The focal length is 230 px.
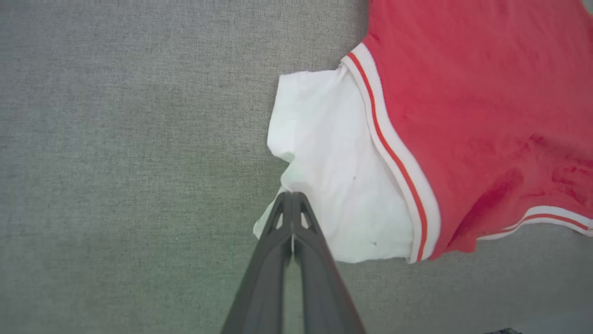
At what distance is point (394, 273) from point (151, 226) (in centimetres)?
15.2

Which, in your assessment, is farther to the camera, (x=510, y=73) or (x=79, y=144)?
(x=510, y=73)

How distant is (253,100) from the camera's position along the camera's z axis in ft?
0.471

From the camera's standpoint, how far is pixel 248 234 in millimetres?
132

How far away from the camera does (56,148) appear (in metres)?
0.125

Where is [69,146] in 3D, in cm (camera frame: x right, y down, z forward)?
(-13.0, -0.8, 12.6)

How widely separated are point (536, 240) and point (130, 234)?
0.289 metres

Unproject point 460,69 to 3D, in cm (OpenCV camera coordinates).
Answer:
(12.5, -6.9, 16.7)

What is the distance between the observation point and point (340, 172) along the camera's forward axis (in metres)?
0.134

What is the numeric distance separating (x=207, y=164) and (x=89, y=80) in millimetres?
90

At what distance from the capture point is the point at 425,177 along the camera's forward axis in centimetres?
13.8

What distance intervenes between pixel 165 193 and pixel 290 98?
92 mm

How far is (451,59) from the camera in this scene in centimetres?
16.7

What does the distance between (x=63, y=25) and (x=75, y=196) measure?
0.112 m

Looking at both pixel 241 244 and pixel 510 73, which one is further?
pixel 510 73

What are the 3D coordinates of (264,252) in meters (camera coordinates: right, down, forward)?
(-0.009, 0.026, 0.066)

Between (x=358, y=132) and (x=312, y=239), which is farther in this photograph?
(x=358, y=132)

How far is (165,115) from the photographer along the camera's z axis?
13.5 centimetres

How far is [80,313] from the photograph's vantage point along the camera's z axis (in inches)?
4.55

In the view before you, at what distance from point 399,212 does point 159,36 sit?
0.614 feet

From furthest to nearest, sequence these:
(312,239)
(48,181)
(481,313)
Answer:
(481,313) > (48,181) > (312,239)

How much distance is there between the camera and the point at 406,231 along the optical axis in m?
0.138

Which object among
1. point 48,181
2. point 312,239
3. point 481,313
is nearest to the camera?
point 312,239
